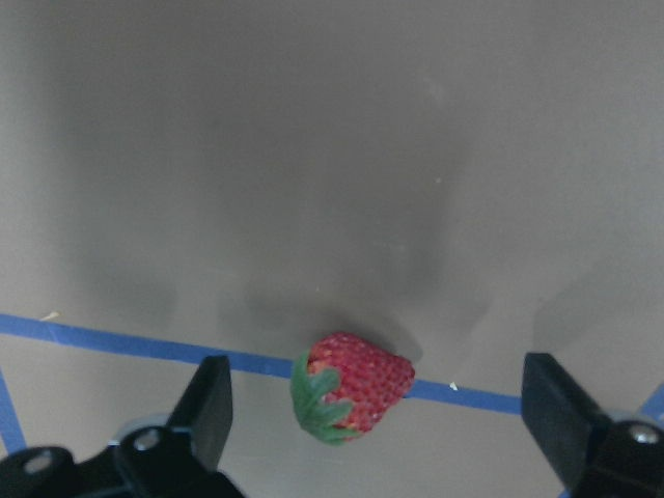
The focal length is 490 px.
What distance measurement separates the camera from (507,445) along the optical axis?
0.186 metres

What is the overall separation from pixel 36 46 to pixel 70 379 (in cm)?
12.0

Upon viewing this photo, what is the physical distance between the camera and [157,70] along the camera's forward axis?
0.361 feet

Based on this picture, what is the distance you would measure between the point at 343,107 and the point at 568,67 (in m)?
0.050

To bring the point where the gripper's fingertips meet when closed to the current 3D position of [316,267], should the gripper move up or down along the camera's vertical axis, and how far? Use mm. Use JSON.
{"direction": "up", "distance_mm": 33}

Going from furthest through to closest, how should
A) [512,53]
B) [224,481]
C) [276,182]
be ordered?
1. [276,182]
2. [512,53]
3. [224,481]

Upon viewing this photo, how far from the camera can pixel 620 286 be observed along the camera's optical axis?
0.457 ft

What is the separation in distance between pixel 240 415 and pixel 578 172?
0.142 metres

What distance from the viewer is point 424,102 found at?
11.1cm

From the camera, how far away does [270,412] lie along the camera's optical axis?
0.182 metres

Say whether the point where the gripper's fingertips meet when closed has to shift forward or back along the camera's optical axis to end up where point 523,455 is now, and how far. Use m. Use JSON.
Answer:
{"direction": "forward", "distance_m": 0.031}

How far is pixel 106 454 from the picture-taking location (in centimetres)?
9.7

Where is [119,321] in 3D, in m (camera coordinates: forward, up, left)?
(0.158, -0.024, 0.072)

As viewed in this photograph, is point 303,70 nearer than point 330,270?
Yes

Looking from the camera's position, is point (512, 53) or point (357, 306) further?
point (357, 306)

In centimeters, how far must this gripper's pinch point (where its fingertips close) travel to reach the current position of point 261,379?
4.2

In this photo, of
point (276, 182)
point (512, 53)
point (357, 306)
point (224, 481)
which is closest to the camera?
point (224, 481)

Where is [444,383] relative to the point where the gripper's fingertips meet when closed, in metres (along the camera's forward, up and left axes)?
(0.008, -0.008, -0.025)

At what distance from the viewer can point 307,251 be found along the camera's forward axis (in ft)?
0.452

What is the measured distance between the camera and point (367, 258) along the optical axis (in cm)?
13.8

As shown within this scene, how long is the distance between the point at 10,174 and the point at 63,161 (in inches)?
0.65

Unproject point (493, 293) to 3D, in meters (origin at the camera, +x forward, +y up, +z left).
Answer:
(0.143, -0.013, -0.045)

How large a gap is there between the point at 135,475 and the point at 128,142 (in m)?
0.077

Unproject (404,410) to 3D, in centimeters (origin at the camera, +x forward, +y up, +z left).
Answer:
(17.7, -6.0, -2.3)

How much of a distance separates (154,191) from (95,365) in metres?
0.080

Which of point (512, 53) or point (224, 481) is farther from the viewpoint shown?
point (512, 53)

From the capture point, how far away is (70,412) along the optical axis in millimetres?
189
